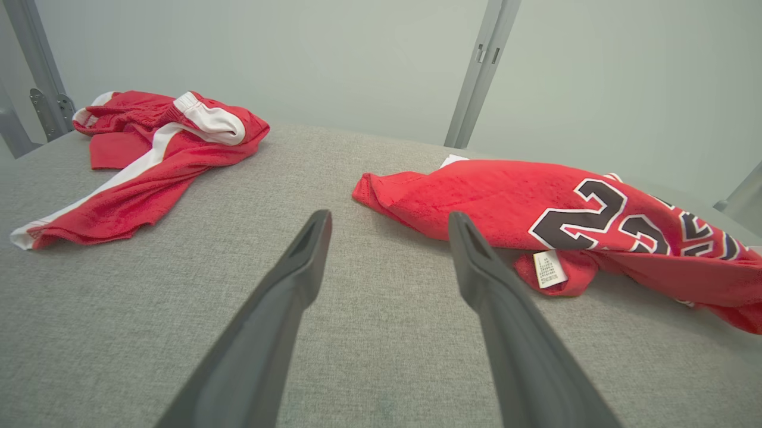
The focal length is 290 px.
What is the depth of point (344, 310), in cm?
19.7
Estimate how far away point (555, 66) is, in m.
0.706
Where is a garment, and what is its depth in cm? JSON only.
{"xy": [165, 137], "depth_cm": 27.7}
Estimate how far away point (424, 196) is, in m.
0.252
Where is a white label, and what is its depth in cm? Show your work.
Location: (549, 269)
Opposite edges: (543, 252), (554, 284)
Apparent size = √((554 - 543)² + (284 - 252)²) = 34 px
Actual size ≈ 2.6 cm
Distance = focal length × actual size / apparent size = 290 × 2.6 / 34 = 22.2 cm
